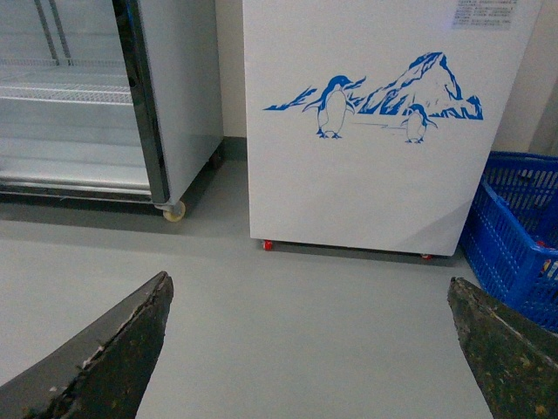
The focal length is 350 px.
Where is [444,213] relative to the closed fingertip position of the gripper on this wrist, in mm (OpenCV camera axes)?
(368, -24, 687)

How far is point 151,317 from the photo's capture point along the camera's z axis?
0.085 metres

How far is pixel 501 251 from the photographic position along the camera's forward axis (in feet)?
2.405

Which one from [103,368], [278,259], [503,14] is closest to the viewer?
[103,368]

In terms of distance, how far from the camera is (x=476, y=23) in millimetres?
592

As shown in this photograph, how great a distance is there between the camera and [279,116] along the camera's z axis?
2.352ft

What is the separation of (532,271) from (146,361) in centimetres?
76.7

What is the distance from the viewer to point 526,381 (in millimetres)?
72

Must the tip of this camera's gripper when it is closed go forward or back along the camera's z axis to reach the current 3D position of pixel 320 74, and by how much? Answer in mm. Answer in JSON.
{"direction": "forward", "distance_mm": 562}

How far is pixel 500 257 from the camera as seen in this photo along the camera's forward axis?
0.739 metres

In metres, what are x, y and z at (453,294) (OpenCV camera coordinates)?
(0.050, 0.023, 0.098)

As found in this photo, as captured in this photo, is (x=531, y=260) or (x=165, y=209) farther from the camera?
(x=165, y=209)

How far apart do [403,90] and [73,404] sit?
71.2 centimetres

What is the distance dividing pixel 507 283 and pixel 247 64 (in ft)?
2.264

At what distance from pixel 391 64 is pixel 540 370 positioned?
0.665m

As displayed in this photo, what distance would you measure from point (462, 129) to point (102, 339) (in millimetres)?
755

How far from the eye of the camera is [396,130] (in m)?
0.699

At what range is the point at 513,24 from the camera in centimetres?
58.5

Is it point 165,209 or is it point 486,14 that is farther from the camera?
point 165,209

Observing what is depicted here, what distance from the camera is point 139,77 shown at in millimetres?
733

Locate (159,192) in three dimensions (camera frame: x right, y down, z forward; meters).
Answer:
(-0.294, -0.054, 0.861)

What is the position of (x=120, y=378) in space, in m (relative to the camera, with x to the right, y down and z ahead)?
(-0.034, 0.035, 0.074)

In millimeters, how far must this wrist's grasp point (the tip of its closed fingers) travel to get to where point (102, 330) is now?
54

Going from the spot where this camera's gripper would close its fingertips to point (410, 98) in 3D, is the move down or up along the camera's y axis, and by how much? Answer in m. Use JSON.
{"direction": "up", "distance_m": 0.244}

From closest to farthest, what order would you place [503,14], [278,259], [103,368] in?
[103,368] < [503,14] < [278,259]

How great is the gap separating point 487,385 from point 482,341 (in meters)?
0.010
